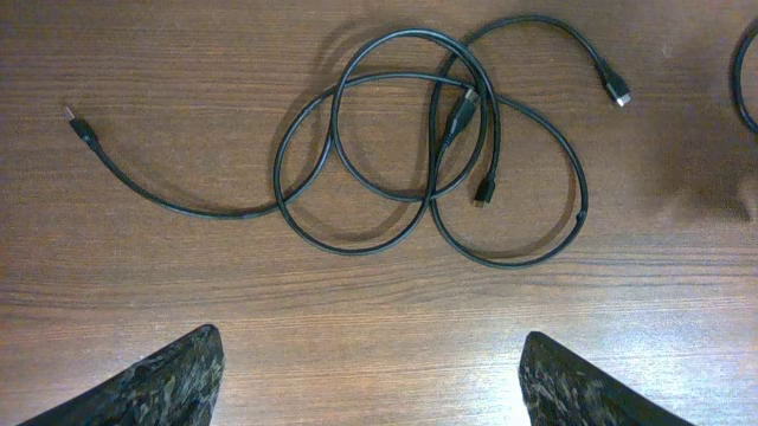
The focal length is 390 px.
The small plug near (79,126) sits 0.349m from the gripper's fingertips.
